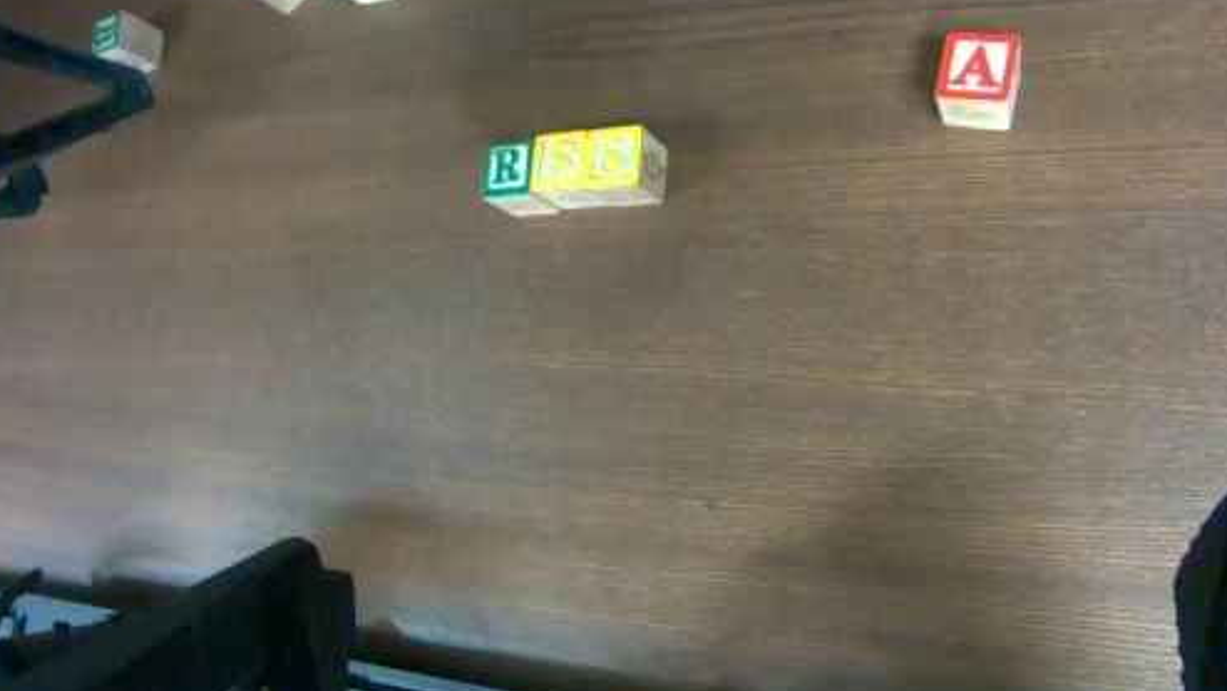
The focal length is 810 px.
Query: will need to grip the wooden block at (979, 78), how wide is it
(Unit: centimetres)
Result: about 3.2 cm
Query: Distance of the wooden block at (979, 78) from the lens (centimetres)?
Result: about 33.8 cm
